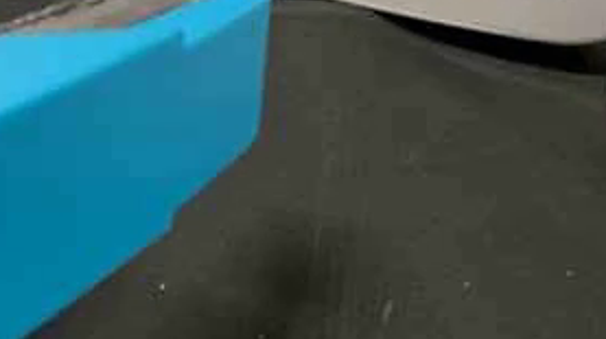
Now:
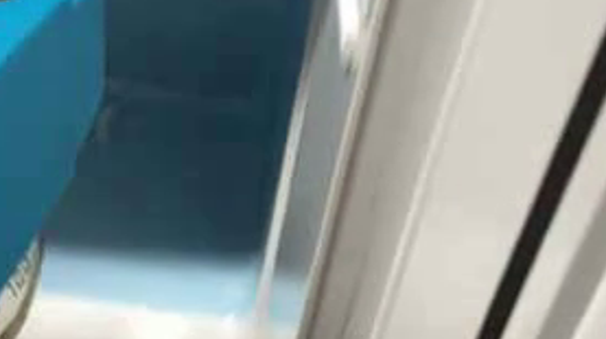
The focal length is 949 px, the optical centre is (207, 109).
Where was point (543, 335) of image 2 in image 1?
out of view
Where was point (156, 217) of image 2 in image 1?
out of view
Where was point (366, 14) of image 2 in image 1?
out of view
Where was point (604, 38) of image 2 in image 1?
out of view
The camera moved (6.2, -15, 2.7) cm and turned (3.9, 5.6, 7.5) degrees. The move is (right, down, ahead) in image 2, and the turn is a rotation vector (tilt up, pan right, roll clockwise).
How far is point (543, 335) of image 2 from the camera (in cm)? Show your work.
Match in image 1: out of view, so can't triangulate
Depth by eye ≈ 13.8 cm
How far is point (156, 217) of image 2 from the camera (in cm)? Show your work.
Match in image 1: out of view, so can't triangulate
Depth by eye ≈ 35.5 cm
